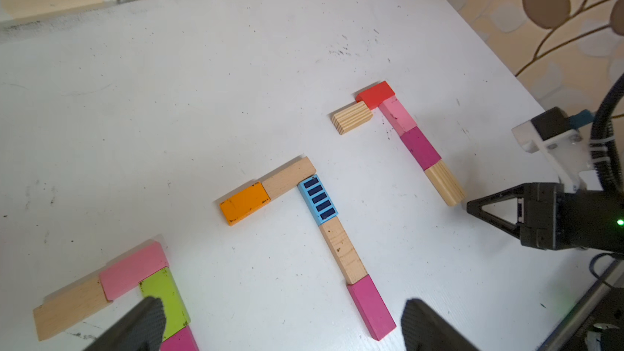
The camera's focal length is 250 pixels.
Query: Looking at the plain wood block at (82, 301), how wide is it in inches? Digits only.
Result: 1.2
Query: how far away is the magenta block at (375, 314) from the camera in this shot
(Unit: inches) Digits only.
Result: 11.1
